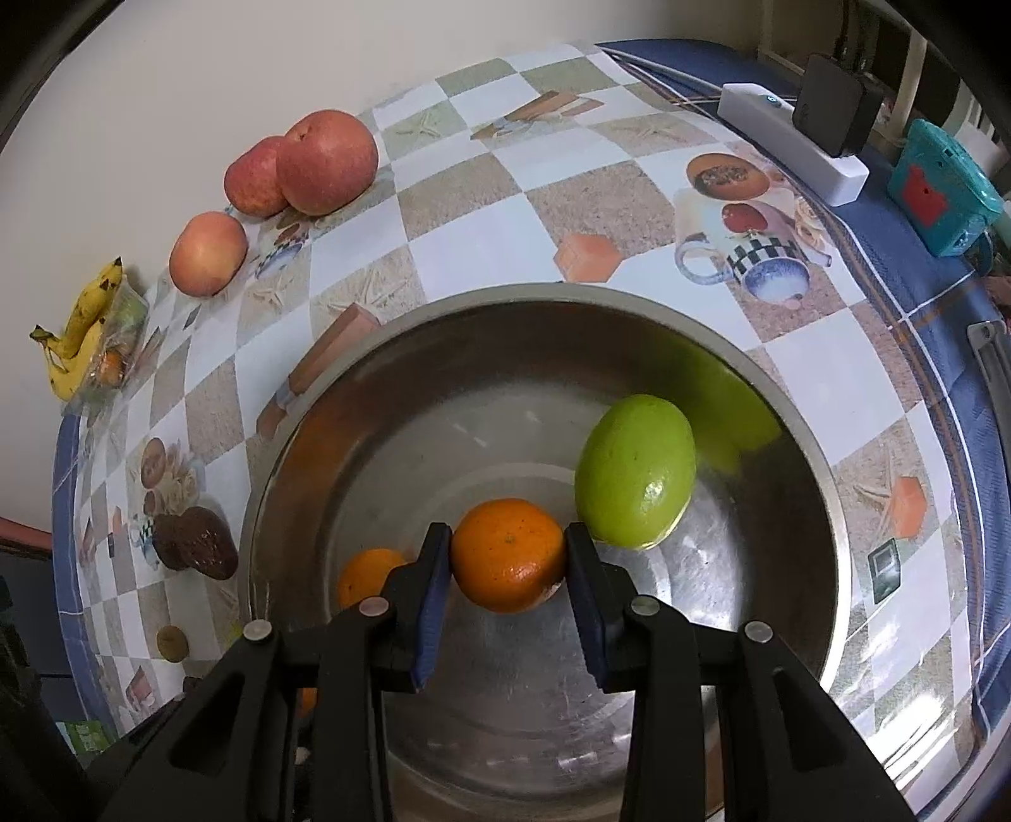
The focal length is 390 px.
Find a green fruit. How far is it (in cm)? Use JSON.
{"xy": [637, 460], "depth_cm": 10.5}
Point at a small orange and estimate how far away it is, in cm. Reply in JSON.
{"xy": [507, 552], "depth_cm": 10.2}
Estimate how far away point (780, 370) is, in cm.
13.1
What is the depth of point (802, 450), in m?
0.095
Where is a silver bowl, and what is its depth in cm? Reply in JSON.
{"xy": [479, 395], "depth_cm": 15.3}
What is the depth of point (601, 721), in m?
0.114
